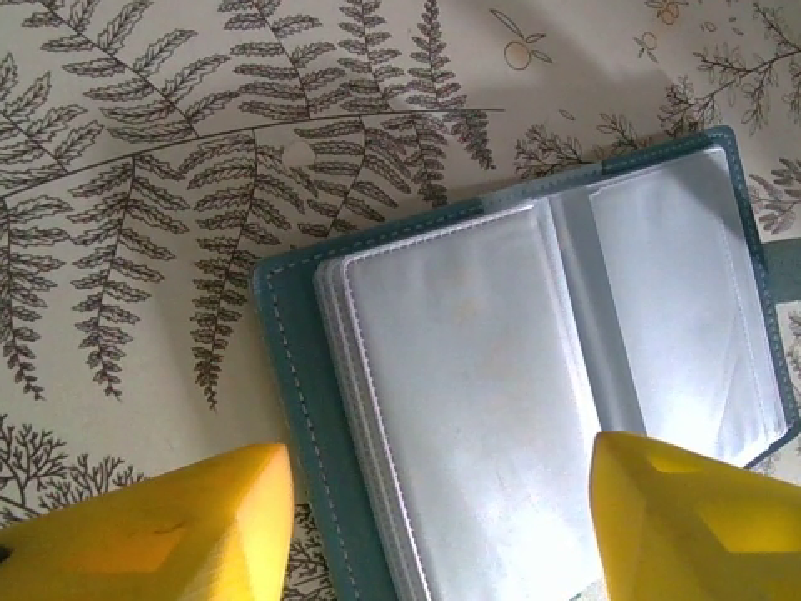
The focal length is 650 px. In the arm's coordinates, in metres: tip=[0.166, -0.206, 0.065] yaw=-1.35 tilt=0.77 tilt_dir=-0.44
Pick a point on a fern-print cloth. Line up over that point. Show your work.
Fern-print cloth: pixel (184, 59)
Going straight down, the gripper lands at: (329, 427)
Offset right in the image ≈ -0.029 m
Offset up in the image ≈ 0.074 m
Image right, in the arm's axes = (cos(yaw), sin(yaw)) = (cos(-1.35), sin(-1.35)) = (0.219, -0.976)
Image up, in the arm's axes = (-sin(yaw), cos(yaw)) = (0.976, 0.219)
Move = offset right × image right + offset up × image up = -0.029 × (0.219, -0.976) + 0.074 × (0.976, 0.219) = (0.066, 0.045) m
Goal = tip + move = (0.166, -0.206) + (0.066, 0.045) = (0.232, -0.161) m
Length of the move = √(0.066² + 0.045²) = 0.080 m
Lined up before moving (within 0.02 m)? 0.080 ≥ 0.02, so no
